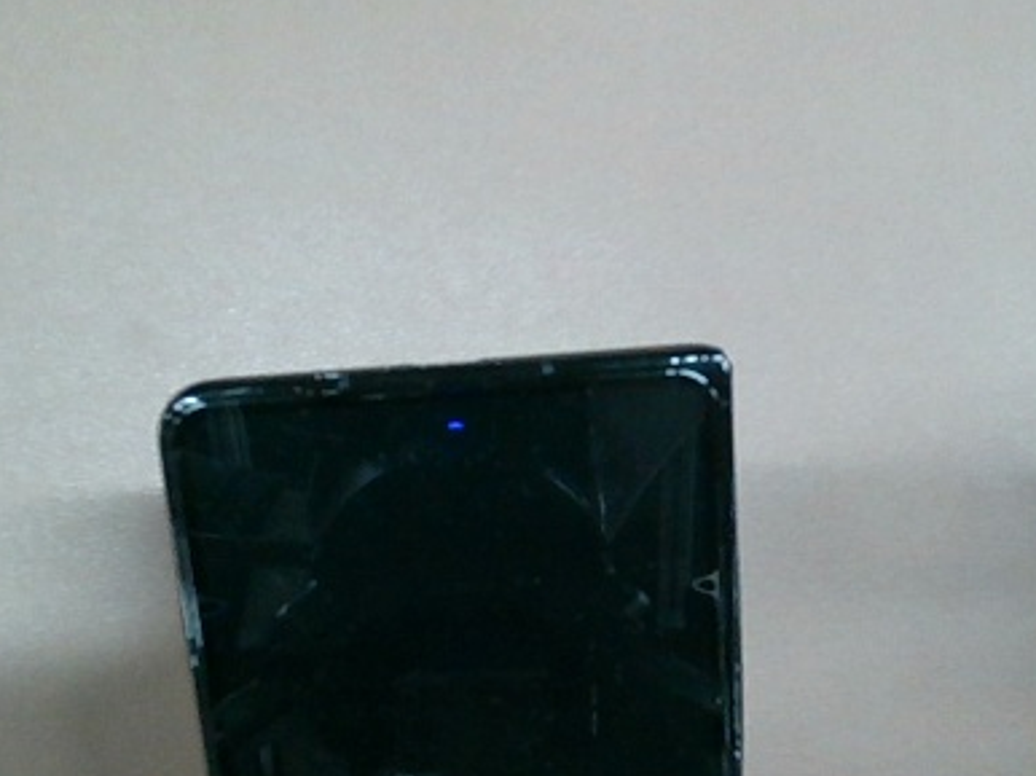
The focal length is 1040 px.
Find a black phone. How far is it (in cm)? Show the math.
Location: (457, 575)
Opposite edges: (206, 753), (739, 718)
Span in pixels = √((739 - 206)² + (753 - 718)²) = 534 px
Physical span ≈ 7.0 cm
Depth = focal length · physical span / span in pixels = 1040 · 7.0 / 534 = 13.6 cm
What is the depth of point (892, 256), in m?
0.26
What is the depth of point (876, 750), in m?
0.25
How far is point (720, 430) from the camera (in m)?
0.13
